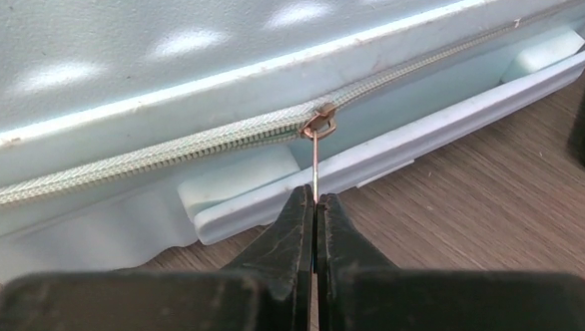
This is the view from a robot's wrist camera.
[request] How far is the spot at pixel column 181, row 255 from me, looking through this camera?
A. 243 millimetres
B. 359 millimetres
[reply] A
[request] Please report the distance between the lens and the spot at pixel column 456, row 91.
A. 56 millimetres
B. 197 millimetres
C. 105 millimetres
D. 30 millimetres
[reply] B
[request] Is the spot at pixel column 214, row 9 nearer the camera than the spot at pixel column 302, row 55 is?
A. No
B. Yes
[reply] B
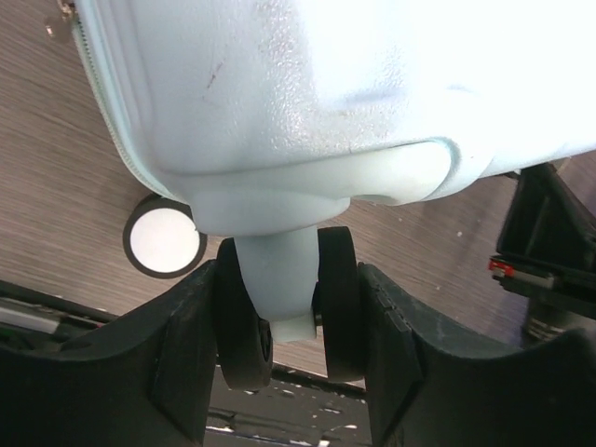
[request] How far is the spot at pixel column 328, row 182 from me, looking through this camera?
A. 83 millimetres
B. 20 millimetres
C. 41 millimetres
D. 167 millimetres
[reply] A
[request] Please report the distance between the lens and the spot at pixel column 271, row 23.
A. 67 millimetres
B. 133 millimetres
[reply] A
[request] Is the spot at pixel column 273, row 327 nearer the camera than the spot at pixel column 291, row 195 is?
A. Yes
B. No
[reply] B
